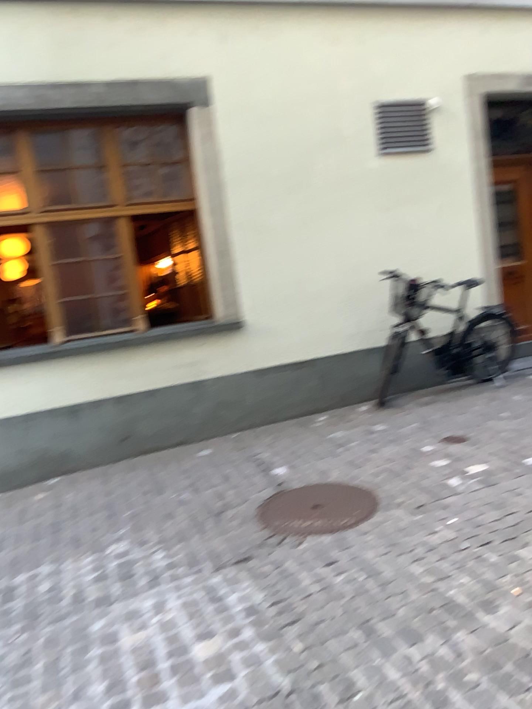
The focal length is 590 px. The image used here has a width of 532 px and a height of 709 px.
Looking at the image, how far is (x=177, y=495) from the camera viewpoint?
400 centimetres

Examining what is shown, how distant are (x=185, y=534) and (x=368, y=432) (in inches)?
76.4

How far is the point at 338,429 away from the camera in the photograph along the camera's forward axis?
16.4 feet

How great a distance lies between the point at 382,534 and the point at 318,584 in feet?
1.77

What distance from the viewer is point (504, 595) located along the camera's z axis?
224 cm

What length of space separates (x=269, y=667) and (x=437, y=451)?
2.37 meters

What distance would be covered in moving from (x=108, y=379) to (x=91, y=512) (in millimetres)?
1343

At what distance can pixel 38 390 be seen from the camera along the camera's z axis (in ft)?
15.7

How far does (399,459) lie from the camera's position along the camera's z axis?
4.05 m

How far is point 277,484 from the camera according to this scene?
3949 millimetres

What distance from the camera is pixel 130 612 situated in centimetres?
262

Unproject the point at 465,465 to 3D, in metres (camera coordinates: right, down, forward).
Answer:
(1.28, 0.75, 3.75)

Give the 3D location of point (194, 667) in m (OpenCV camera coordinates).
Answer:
(-0.26, 1.17, 2.14)

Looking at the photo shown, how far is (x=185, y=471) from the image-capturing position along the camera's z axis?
177 inches

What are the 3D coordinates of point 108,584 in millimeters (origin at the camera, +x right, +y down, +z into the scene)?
(-776, 1178, 2920)

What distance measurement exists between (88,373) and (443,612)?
3522mm

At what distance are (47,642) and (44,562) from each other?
2.82 ft

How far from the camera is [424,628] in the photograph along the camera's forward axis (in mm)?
2129
